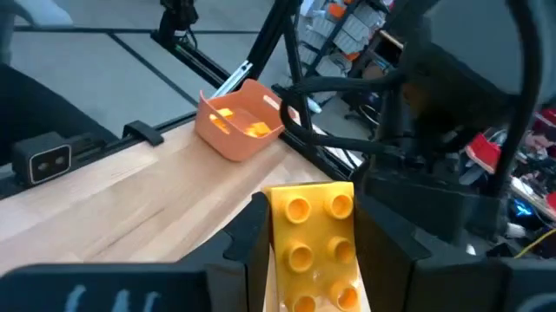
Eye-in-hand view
Question: Estimate the distance between the camera and pixel (21, 166). (Unit: millimeters) Number only.
Answer: 302

Question: What distance is pixel (367, 149) from the camera at (millimeters)? Number only.
Answer: 192

Question: 200 mm: is pixel (162, 253) farther than that from the camera? Return a boolean.
Answer: True

Question: Estimate depth: pixel (188, 97). (Unit: millimeters) Number only.
Answer: 2263

Question: Given pixel (212, 219) and pixel (247, 169), return the one closer to the camera.
Answer: pixel (212, 219)

Question: Length of the straight line joining pixel (247, 169) and pixel (21, 166) (millimeters)? Number only.
Answer: 320

Question: Under 6000 mm from the camera, pixel (352, 52)? Return a boolean.
Answer: True

